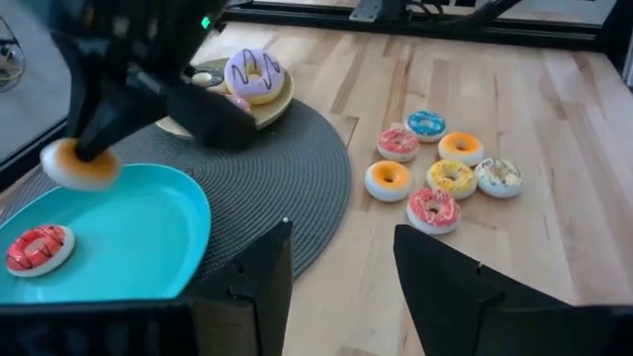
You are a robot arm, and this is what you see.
1. For alignment with the beige plate @ 267,113, what lateral step should the arm take? Use a full sentence.
The arm's lateral step to align the jaws with the beige plate @ 267,113 is 8.2 centimetres to the left.
2. Figure out whether the blue donut @ 425,123 lies left or right of the hand. Use a full sentence.
The side of the gripper that the blue donut @ 425,123 is on is the right.
3. If you want to line up with the red donut @ 399,144, is it a left or a right move? Use a full sentence.
Aligning the TCP with the red donut @ 399,144 requires a shift to the right.
4. if the hand moves 20 centimetres straight ahead, does it still fall short of the beige plate @ 267,113
yes
5. By how much should the gripper move forward to bring its tips level with the teal plate @ 139,222? Use a full sentence.
The fingertips would draw level with the teal plate @ 139,222 after a forward move of 18.7 centimetres.
6. How far does the hand need to go straight ahead to be even with the blue donut @ 425,123? Use a full sentence.
The forward distance from the fingertips along the tool axis to the blue donut @ 425,123 is 29.8 centimetres.
7. Which way is the teal plate @ 139,222, left or right of the gripper jaws? Use a full sentence.
Relative to the gripper, the teal plate @ 139,222 is on the left.
